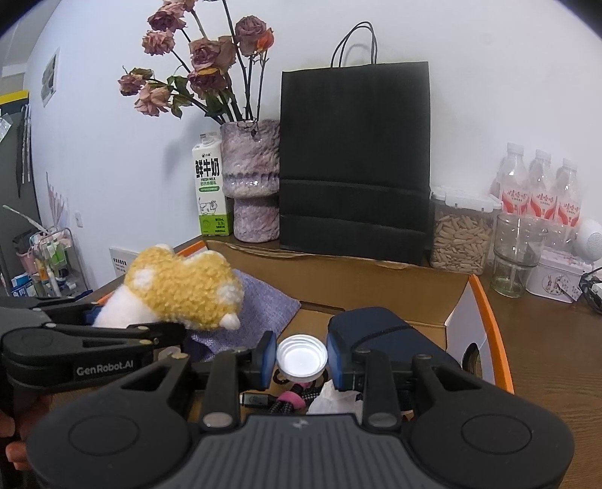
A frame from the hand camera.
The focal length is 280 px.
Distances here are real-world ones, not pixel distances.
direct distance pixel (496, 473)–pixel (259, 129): 52.8 cm
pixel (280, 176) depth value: 47.5 cm
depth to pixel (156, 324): 17.4 cm
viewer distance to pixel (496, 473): 3.2 cm
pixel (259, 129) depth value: 45.6 cm
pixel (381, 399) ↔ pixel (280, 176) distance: 46.1 cm
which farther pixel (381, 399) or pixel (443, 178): pixel (443, 178)
